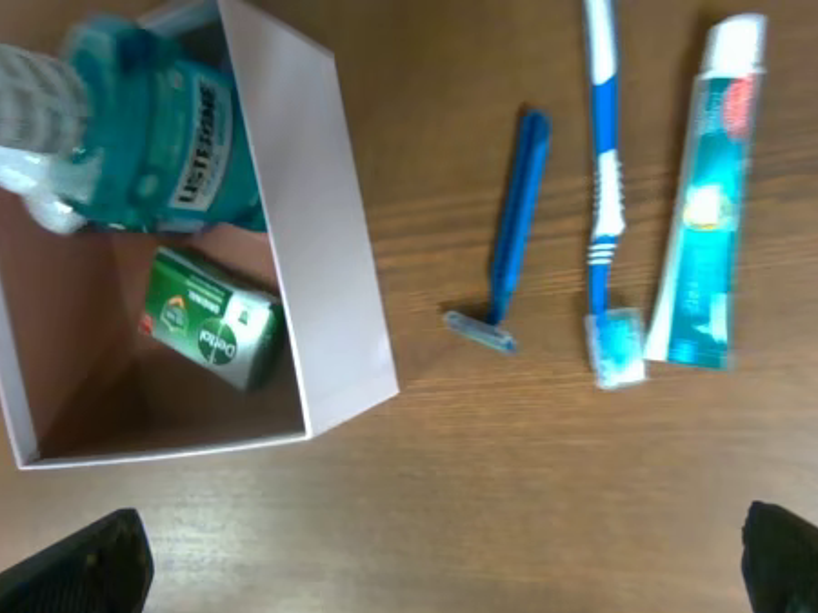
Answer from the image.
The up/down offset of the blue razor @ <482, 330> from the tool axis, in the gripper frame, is 5.9 cm down.
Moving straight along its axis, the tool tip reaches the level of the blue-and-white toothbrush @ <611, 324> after 18.2 cm.
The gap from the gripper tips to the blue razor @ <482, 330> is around 21.7 cm.
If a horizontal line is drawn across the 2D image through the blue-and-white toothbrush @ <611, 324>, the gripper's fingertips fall below it.
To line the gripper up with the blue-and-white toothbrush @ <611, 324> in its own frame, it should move 8.4 cm right and 4.4 cm down.
